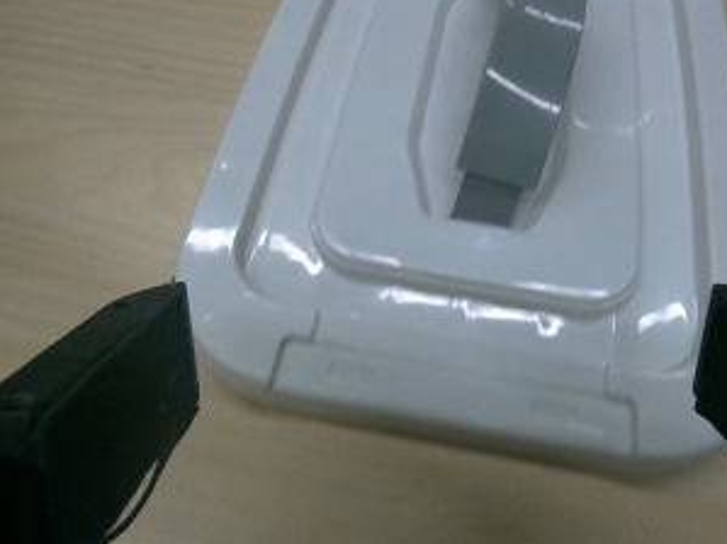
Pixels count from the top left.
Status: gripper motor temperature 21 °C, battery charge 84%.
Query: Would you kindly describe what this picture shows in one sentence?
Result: A glossy white plastic lid with a grey handle is seen from above between two dark gripper fingers, over a light wood-grain surface.
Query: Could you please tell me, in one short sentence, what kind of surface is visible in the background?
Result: The surface is light brown with a wood-grain look.
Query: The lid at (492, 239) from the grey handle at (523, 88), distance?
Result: Looks like 4.3 cm.
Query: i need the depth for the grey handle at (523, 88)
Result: That's 14.3 cm.
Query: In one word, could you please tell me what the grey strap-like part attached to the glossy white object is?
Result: Handle
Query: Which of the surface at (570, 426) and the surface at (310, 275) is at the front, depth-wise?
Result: The closer one is the surface at (570, 426).
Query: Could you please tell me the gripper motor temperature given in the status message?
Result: It is 21 °C.
